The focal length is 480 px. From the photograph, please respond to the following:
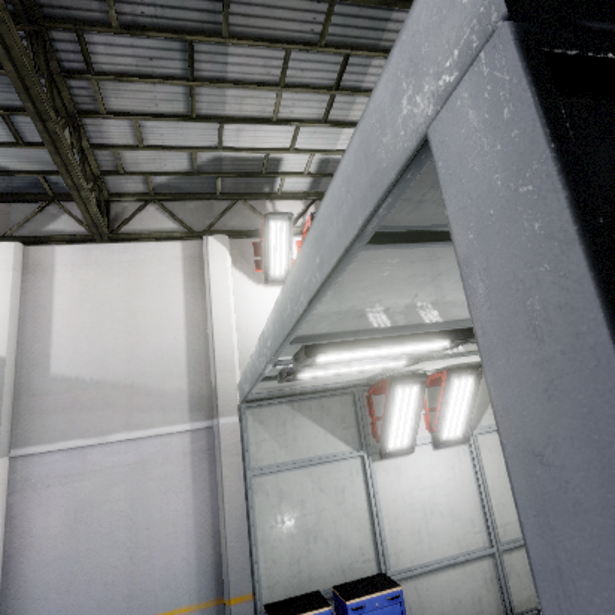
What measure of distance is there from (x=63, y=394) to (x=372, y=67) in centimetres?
815

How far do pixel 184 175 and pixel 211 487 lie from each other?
627 centimetres

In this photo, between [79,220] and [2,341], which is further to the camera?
[79,220]

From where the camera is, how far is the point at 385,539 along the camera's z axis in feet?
26.0

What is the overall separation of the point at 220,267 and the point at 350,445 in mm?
4711

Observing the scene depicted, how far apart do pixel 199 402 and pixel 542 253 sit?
9.75m

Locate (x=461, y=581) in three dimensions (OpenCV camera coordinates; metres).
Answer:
(2.54, 4.40, 7.96)

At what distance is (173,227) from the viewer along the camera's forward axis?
10.9 metres

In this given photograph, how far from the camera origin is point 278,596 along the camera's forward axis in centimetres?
747

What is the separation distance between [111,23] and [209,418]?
22.9ft

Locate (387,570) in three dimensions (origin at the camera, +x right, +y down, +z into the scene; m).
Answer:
(1.29, 4.06, 7.75)

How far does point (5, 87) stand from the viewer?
742 centimetres

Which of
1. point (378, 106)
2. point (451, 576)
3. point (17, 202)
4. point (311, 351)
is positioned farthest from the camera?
point (17, 202)

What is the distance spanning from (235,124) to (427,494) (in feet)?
24.3

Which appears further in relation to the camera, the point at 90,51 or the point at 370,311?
the point at 90,51

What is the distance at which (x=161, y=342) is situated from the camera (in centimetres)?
1014

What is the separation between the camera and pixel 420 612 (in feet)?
25.4

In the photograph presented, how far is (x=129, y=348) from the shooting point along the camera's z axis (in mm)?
10001

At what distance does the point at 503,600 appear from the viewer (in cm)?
799

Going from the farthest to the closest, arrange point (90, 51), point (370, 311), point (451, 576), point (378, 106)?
point (451, 576), point (90, 51), point (370, 311), point (378, 106)

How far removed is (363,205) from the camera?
1558mm

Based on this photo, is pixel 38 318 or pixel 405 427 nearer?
pixel 405 427

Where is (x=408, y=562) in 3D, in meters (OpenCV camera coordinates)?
(1.65, 4.02, 7.89)
